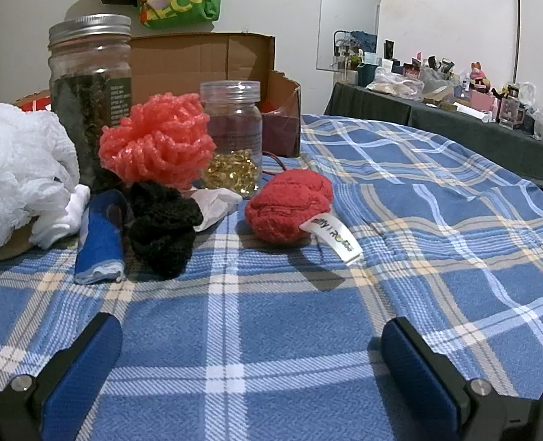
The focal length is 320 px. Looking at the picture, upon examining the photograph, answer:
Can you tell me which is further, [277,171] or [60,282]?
[277,171]

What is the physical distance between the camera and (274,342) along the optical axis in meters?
0.11

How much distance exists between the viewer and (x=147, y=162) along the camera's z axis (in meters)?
0.13

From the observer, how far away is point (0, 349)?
80 mm

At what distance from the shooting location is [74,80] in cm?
14.5

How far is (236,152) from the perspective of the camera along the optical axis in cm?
20.2

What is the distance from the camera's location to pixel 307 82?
1340 mm

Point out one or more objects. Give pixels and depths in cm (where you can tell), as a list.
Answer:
- plaid cloth [480, 233]: 18.8 cm
- white mesh bath puff [5, 177]
- tall jar [90, 91]: 15.1 cm
- black scrunchie [162, 227]: 12.5 cm
- small jar [232, 136]: 19.8 cm
- coral puff [156, 142]: 13.1 cm

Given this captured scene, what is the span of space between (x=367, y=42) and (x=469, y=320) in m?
1.50

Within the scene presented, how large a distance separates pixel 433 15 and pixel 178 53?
1.48 metres

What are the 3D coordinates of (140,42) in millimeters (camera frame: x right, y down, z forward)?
(-218, -308, 439)

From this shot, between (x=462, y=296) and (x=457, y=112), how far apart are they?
1058 millimetres

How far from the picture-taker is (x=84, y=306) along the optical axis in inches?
4.36

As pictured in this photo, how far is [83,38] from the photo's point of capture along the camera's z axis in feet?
0.44

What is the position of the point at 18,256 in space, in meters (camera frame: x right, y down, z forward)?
(-0.140, 0.019, 0.132)

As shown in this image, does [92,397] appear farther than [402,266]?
No

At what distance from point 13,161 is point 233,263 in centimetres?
12.0

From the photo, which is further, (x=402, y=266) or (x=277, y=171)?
(x=277, y=171)
